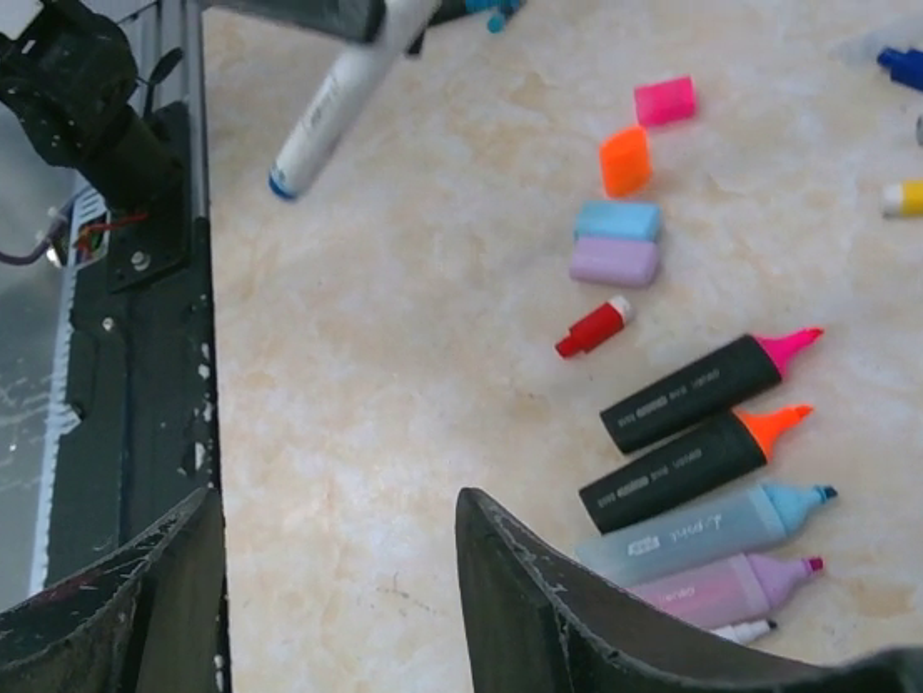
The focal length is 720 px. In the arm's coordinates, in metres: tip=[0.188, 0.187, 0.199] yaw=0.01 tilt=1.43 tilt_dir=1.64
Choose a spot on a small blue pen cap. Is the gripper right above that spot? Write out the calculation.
Small blue pen cap: at (922, 70)
Spot straight below the gripper: (519, 678)
Gap right in the picture ≈ 0.234 m
Gap up in the picture ≈ 0.263 m
Picture right, in the arm's axes = (cos(yaw), sin(yaw)) = (cos(0.01), sin(0.01)) = (1.000, 0.010)
Picture up, in the arm's axes = (-sin(yaw), cos(yaw)) = (-0.010, 1.000)
Move = gap right × picture right + gap up × picture up = 0.234 × (1.000, 0.010) + 0.263 × (-0.010, 1.000) = (0.231, 0.265) m
Goal = tip + move = (0.188, 0.187) + (0.231, 0.265) = (0.419, 0.452) m
Distance to move = √(0.231² + 0.265²) = 0.352 m
Lined up (within 0.02 m)? 0.352 ≥ 0.02, so no
